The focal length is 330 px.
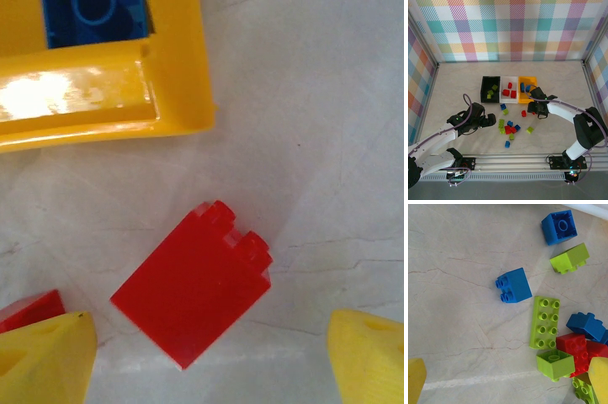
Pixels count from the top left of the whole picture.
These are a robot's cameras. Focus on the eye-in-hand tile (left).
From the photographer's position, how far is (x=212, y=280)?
0.097 metres

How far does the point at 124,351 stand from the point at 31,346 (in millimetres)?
72

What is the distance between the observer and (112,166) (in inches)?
5.07

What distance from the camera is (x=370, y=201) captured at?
11.7cm

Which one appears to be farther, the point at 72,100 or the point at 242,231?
the point at 242,231

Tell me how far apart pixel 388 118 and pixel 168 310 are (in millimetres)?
98

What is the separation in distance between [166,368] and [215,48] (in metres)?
0.126

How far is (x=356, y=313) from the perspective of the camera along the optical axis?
3.34 inches

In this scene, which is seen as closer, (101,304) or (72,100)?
(72,100)

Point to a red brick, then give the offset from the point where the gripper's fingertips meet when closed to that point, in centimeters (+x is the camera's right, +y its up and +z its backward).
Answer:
[192,282], offset (-0.5, 1.2, -0.5)

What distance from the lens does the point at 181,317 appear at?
0.098m

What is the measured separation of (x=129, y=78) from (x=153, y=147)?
0.043 meters

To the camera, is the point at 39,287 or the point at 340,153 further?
the point at 39,287

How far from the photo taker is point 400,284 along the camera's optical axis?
0.388 ft

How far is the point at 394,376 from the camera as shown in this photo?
0.202 ft

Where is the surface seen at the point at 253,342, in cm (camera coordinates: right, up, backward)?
(2.0, -5.5, -12.8)

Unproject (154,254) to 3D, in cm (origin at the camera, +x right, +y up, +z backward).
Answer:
(-1.4, -1.6, -9.9)

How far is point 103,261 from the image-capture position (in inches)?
5.23
